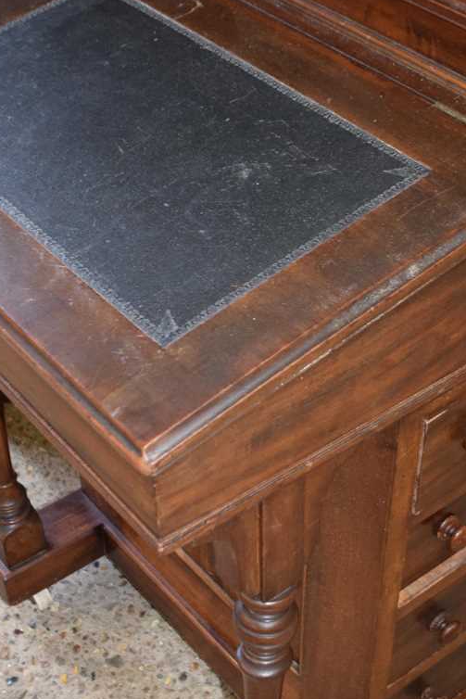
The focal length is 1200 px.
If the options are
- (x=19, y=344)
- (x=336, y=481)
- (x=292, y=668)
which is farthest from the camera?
(x=292, y=668)

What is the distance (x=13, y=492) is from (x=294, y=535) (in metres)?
0.88

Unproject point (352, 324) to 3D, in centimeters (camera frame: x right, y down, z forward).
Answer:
(12, -3, 121)

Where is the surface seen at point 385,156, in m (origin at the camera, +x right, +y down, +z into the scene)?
(0.18, -0.22, 1.37)

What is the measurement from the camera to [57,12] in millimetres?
1739

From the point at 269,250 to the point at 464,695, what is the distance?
40.9 inches

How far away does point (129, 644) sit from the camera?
7.24ft

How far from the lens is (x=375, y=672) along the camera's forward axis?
1.71 meters

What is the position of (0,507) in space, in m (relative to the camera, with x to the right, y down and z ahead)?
(-0.42, 0.29, 2.20)

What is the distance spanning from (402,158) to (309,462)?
365 millimetres

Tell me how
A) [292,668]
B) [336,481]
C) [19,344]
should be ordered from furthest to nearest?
[292,668] → [336,481] → [19,344]

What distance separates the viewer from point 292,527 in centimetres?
143

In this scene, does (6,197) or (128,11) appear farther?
(128,11)

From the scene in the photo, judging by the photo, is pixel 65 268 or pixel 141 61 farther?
pixel 141 61

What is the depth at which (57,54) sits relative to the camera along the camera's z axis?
166 centimetres

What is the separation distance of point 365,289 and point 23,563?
4.10 feet

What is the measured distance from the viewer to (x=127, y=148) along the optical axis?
1.47 metres

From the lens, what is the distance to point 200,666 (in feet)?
7.11

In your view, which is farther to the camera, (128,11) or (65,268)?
(128,11)

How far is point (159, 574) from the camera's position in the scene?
85.0 inches

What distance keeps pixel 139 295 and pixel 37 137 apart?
0.36 m

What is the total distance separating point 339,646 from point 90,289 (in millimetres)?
746

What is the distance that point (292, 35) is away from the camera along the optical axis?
5.22 feet
